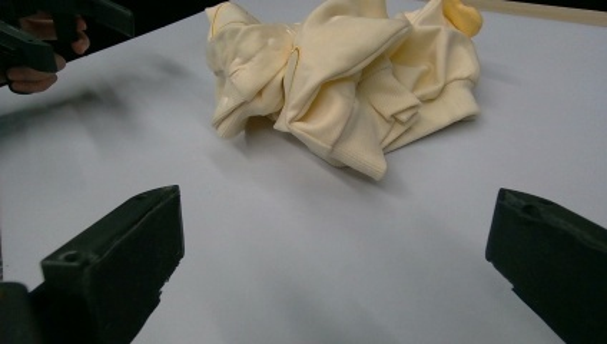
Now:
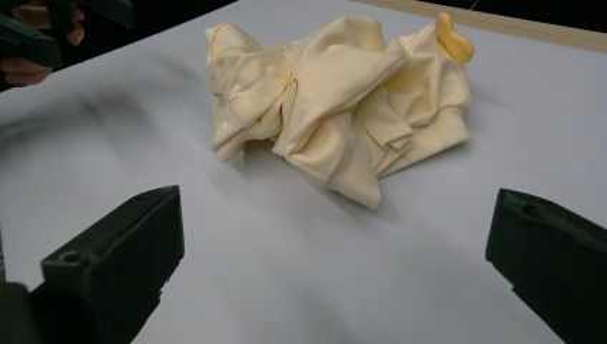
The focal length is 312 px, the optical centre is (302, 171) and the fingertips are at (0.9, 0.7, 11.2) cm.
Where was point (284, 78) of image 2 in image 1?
[285, 51]
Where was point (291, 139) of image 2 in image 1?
[292, 106]
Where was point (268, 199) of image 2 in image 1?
[269, 177]
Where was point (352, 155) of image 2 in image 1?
[356, 125]
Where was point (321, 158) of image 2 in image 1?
[323, 125]
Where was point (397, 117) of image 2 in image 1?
[403, 89]
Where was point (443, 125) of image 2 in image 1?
[450, 98]
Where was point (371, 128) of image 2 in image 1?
[376, 100]
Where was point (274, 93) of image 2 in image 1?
[275, 66]
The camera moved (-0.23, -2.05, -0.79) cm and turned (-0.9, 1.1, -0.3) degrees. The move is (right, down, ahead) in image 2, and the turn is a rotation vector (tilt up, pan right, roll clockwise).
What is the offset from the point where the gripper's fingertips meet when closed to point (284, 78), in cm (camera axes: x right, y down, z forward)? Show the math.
Same point in image 1: (285, 51)
Lens distortion: small
With the camera's turn undone = (285, 51) rotated by (0.9, -1.1, 0.3) degrees = (280, 45)
Disparity in y = 45 − 78 = -33 px
Pixels from centre = 45 − 171 = -126 px
Depth = (focal length × move down − pixels from centre × move ahead) / disparity = (312 × (-2.05) − (-126) × (-0.79)) / (-33) = (-639.6 − 99.54) / (-33) = -739.14 / (-33) = 22.4 cm
Right of the camera = (x − centre x) × depth / focal length = (284 − 302) × 22.4 / 312 = -1.3 cm
Down from the camera = (y − centre y) × depth / focal length = (78 − 171) × 22.4 / 312 = -6.7 cm
Offset = (right, down, depth) − fingertips = (-1.3, -6.7, 22.4) − (0.9, 0.7, 11.2) = (-2.2, -7.4, 11.2) cm
Between the fingers? no
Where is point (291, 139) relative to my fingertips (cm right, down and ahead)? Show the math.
Same point in image 1: (292, 106)
Lens distortion: small
With the camera's turn undone = (292, 106) rotated by (0.9, -1.1, 0.3) degrees = (286, 101)
Disparity in y = 101 − 139 = -38 px
Pixels from centre = 101 − 171 = -70 px
Depth = (focal length × move down − pixels from centre × move ahead) / disparity = (312 × (-2.05) − (-70) × (-0.79)) / (-38) = (-639.6 − 55.3) / (-38) = -694.9 / (-38) = 18.3 cm
Right of the camera = (x − centre x) × depth / focal length = (291 − 302) × 18.3 / 312 = -0.6 cm
Down from the camera = (y − centre y) × depth / focal length = (139 − 171) × 18.3 / 312 = -1.9 cm
Offset = (right, down, depth) − fingertips = (-0.6, -1.9, 18.3) − (0.9, 0.7, 11.2) = (-1.5, -2.6, 7.1) cm
Between the fingers? no
